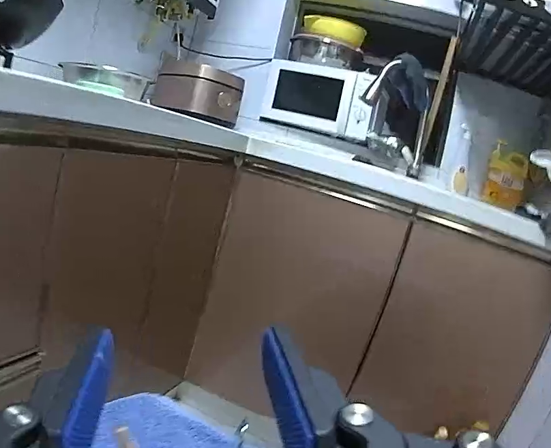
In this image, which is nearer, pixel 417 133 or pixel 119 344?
pixel 119 344

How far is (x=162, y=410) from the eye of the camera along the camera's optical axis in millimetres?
450

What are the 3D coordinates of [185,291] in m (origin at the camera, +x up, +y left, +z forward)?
(-0.164, 0.215, 0.990)

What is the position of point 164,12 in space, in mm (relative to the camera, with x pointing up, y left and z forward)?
(787, 381, 1370)

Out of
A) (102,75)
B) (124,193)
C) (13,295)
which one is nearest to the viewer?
(13,295)

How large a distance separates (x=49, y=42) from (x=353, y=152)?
107.9 cm

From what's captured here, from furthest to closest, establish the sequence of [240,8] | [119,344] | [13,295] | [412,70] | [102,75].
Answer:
[240,8] > [412,70] > [102,75] > [119,344] > [13,295]

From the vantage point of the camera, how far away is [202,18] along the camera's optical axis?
63.67 inches

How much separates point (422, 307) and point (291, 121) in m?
0.885

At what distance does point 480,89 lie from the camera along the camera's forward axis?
135.8cm

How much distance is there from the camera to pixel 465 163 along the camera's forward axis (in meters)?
1.382

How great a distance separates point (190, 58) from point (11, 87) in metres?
1.408

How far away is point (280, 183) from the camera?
1.039 metres

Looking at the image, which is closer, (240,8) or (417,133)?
(417,133)

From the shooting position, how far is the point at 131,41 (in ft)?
4.324

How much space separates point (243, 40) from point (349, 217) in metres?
0.985

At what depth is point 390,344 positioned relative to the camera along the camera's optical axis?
985 millimetres

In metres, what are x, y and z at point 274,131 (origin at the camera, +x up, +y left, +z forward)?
(0.354, -0.002, 1.599)

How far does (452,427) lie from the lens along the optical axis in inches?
37.13

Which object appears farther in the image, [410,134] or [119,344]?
[410,134]

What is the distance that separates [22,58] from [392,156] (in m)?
1.200

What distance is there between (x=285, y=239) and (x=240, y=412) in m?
0.526

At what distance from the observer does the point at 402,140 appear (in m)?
1.410
